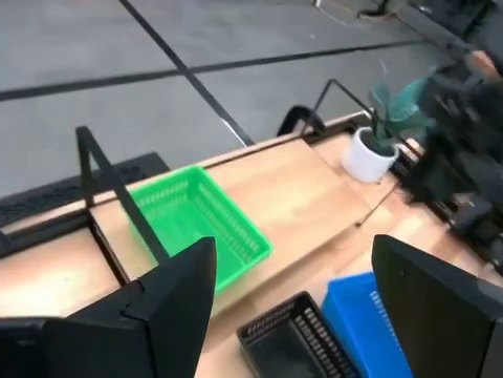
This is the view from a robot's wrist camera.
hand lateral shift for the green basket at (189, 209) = 0.111m to the left
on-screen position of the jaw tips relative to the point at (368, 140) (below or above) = below
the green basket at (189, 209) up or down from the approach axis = down
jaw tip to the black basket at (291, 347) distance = 0.388m
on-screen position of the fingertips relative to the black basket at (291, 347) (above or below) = above
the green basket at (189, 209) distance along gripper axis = 0.325m
